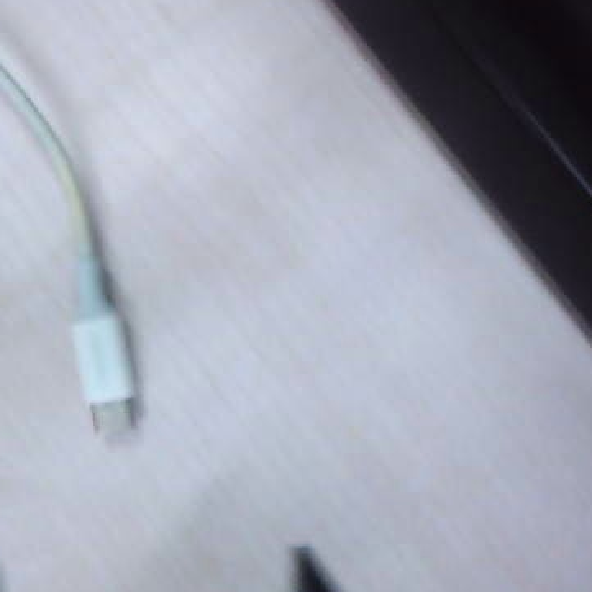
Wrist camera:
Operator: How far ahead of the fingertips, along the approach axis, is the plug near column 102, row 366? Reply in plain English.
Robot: About 6 cm along the axis.
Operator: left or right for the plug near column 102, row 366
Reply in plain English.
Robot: My answer: left.
